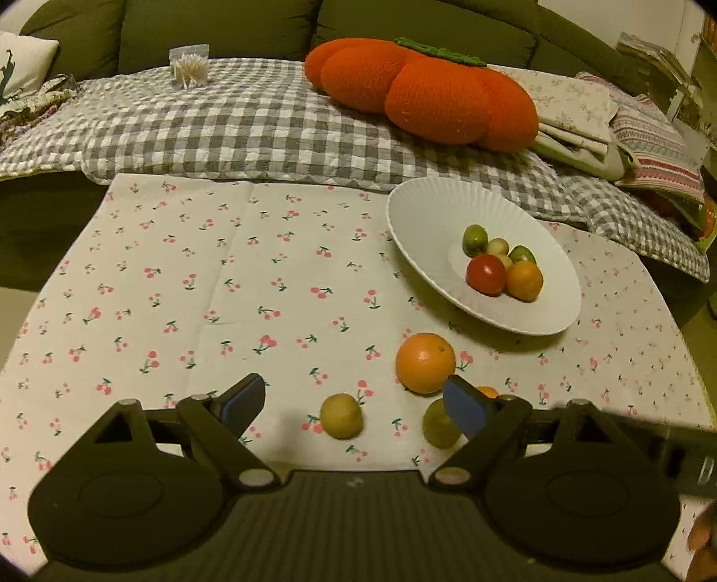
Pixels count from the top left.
dist the orange at (x=425, y=363) to the tomato at (x=486, y=274) in mm? Answer in a sentence.
They're about 115 mm apart.
The orange at (x=425, y=363) is how far from the camera in mm? Answer in a sentence.
The camera is 202 mm from the orange at (x=425, y=363).
Camera distance of the puckered gingham blanket at (x=233, y=121) in mm? Tell me briefly.
About 334 mm from the camera.
Depth estimate for the thin cotton-like tablecloth at (x=215, y=287), please. I need it in mm. Tell me briefly.
Looks like 250 mm.
